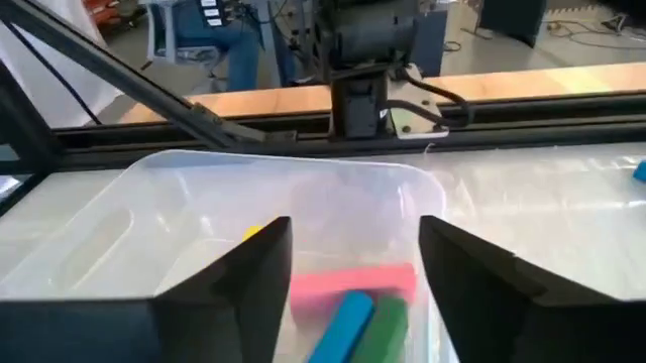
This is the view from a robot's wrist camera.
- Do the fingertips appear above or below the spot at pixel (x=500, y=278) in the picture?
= above
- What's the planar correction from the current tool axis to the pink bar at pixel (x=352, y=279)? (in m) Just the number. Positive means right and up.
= (0.006, -0.062)
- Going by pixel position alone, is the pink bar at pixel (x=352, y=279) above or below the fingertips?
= below
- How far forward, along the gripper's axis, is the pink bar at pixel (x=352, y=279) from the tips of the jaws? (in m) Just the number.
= 0.060
